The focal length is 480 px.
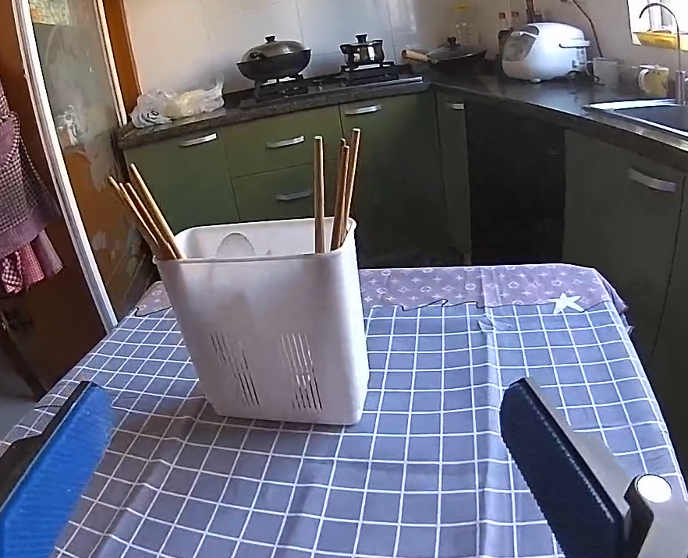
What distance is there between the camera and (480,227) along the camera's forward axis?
172.5 centimetres

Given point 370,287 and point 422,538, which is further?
point 370,287

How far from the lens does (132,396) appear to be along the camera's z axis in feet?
1.441

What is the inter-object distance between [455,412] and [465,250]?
5.469 feet

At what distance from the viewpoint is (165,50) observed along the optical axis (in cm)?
200.4

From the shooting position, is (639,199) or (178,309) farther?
(639,199)

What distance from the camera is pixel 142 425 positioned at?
0.398 m

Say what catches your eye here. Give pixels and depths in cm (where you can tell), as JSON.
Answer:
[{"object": "pale spoon", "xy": [236, 245]}, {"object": "table", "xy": [578, 288], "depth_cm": 50.3}]

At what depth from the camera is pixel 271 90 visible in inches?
76.50

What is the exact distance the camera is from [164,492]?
327 millimetres

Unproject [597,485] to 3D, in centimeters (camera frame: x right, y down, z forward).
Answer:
(4.7, 3.8, 7.3)

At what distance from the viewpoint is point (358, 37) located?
6.373 feet

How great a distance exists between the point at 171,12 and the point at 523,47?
159.7 centimetres

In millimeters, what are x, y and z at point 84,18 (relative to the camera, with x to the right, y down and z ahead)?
(-978, -1000, 1448)

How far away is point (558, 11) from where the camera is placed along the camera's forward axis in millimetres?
1578

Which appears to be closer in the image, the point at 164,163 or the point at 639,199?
the point at 639,199

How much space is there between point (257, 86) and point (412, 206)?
0.837m

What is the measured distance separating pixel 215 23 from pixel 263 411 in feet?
7.063
